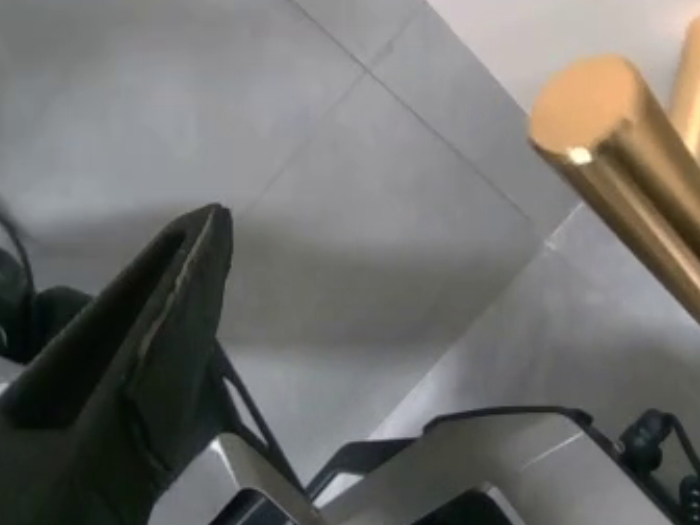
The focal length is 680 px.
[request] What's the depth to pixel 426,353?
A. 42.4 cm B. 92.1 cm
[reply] B
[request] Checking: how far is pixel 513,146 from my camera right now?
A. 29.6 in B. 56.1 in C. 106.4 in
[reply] A
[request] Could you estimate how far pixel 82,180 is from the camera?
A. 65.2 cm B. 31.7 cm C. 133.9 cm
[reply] A
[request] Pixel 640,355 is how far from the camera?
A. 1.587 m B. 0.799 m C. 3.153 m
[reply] B
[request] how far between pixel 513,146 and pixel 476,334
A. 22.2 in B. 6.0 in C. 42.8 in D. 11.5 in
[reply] D
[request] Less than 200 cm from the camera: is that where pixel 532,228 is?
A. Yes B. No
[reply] A
